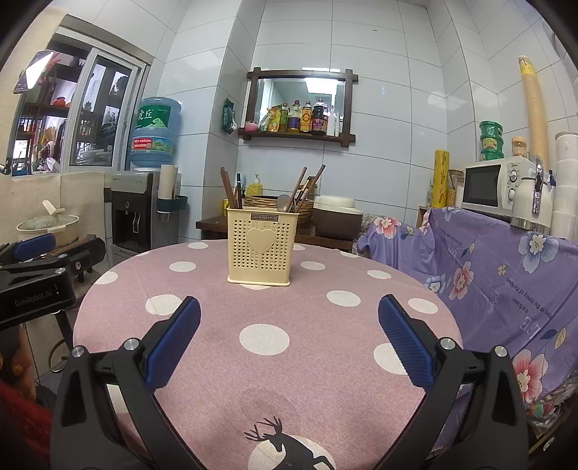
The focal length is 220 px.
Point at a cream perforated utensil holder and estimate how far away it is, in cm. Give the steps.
Pixel: (261, 249)
Opposite edges: (228, 244), (292, 248)
Size in pixels = sqrt((292 - 228)**2 + (248 - 244)**2) = 64 px
True size ~ 13.0 cm
Distance from the camera = focal length * true size / size in pixels = 220 * 13.0 / 64 = 44.7 cm
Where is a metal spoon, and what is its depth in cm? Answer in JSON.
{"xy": [284, 203], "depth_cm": 49.4}
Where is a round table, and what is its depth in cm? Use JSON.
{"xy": [311, 362], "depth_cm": 24.2}
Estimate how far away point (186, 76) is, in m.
1.02
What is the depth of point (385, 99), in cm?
121.9
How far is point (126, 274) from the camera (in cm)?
39.7
